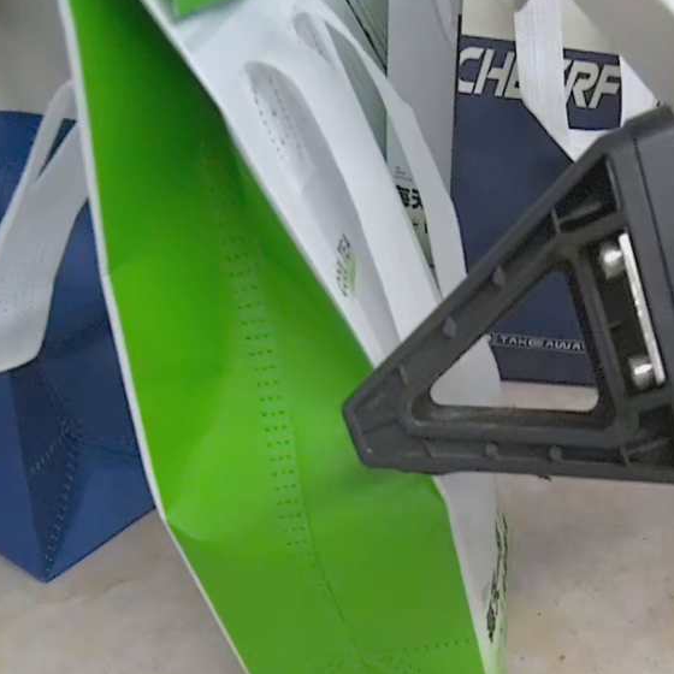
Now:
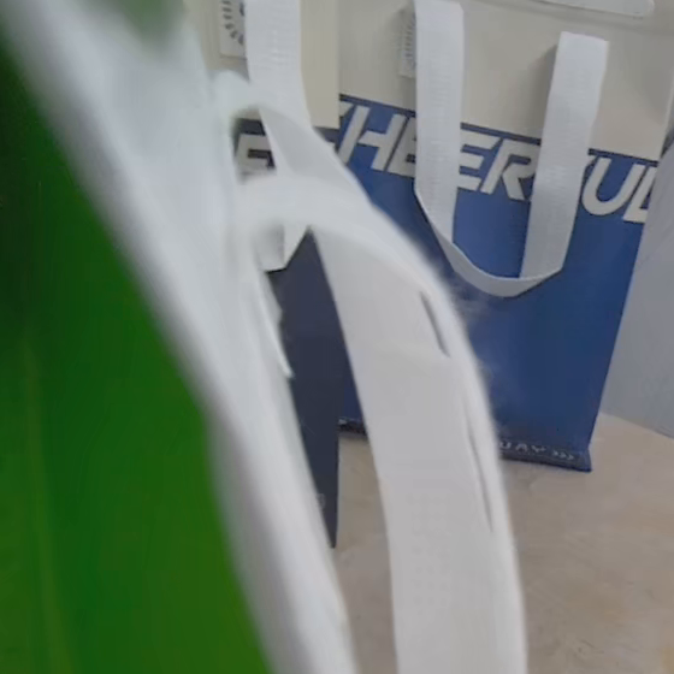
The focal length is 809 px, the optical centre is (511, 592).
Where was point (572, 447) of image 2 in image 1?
out of view
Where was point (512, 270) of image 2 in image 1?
out of view
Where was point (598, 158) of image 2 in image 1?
out of view
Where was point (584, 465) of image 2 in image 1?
out of view
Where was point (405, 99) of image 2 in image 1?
out of view
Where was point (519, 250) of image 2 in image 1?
out of view
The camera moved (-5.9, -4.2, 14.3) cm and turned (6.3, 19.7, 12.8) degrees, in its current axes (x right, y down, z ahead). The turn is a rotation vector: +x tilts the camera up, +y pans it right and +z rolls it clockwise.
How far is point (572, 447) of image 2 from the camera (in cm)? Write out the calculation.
In image 1: out of view, so can't triangulate
Estimated depth ≈ 54.2 cm
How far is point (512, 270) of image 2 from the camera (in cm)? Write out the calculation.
In image 1: out of view, so can't triangulate
Estimated depth ≈ 46.8 cm
